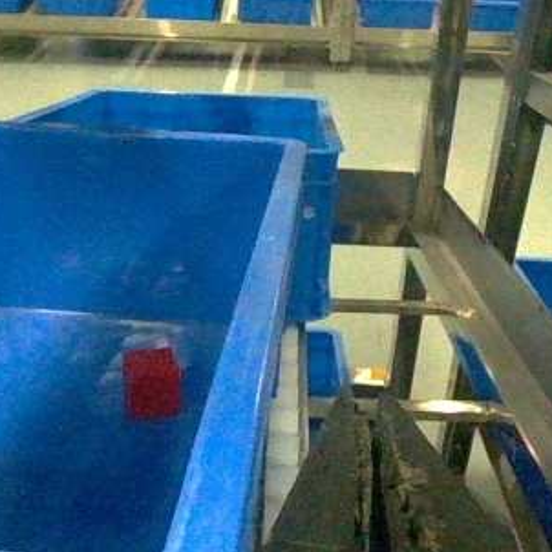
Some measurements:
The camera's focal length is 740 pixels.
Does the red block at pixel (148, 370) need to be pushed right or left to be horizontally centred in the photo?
Right
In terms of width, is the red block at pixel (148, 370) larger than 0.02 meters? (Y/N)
Y
